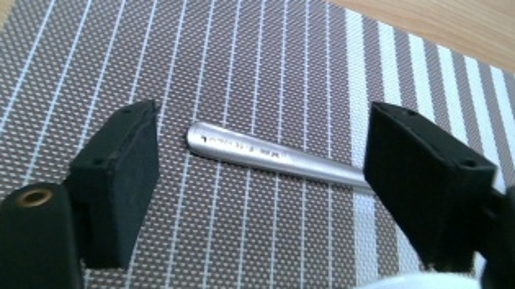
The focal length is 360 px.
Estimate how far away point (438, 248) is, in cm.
7.3
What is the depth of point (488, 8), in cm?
26.0
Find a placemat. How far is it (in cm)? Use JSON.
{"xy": [144, 20], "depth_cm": 15.3}
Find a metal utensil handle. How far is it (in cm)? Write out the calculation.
Position in the image: (218, 142)
Edges: (275, 170), (281, 145)
Size in pixels = √((281 − 275)² + (170 − 145)²) = 26 px
Real size ≈ 1.1 cm
Distance from the camera = focal length × real size / size in pixels = 360 × 1.1 / 26 = 15.2 cm
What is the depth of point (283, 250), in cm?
13.6
